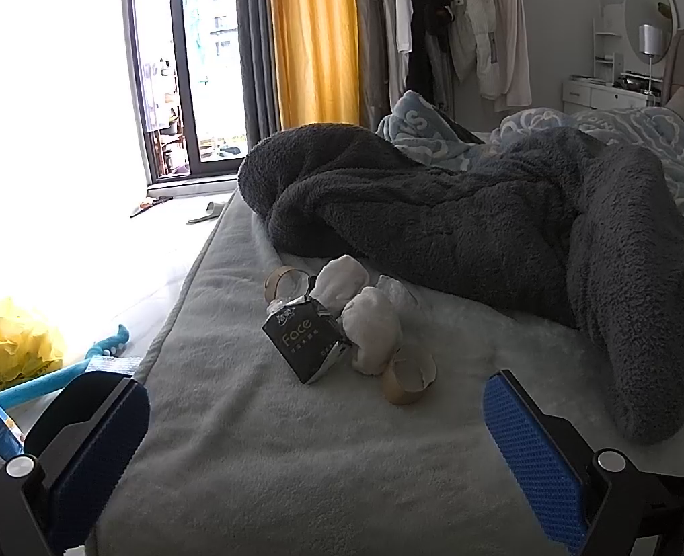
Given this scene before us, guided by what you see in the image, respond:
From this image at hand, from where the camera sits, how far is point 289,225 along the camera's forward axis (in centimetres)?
57.0

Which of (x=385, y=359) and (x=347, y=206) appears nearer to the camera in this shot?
(x=385, y=359)

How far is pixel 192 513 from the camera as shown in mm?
241

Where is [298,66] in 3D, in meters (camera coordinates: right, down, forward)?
(-0.211, -1.087, 1.921)

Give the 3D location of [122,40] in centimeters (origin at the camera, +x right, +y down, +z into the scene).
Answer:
(-128.6, -140.5, 189.7)

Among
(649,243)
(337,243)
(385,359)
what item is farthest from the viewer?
(337,243)

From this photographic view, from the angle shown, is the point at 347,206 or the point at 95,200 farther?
the point at 95,200

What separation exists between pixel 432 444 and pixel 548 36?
259.8 centimetres

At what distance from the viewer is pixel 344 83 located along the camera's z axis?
2.00 m

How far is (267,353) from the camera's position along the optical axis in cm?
38.8

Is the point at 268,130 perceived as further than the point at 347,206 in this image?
Yes

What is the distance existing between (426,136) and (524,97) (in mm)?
1450

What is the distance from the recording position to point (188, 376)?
1.186 ft

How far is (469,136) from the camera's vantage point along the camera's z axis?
97.0cm

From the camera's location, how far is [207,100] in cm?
232.4

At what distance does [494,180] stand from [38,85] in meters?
1.67

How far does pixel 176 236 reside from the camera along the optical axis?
1.82 m

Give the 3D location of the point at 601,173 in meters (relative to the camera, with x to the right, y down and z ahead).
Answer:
(0.287, -0.110, 0.378)

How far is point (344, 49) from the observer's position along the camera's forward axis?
6.273 feet

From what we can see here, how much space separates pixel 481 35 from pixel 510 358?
6.453 ft

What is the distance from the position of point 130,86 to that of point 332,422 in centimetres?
250.6

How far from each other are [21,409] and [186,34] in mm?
2217

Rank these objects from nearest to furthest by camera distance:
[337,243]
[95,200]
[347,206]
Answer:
[347,206], [337,243], [95,200]
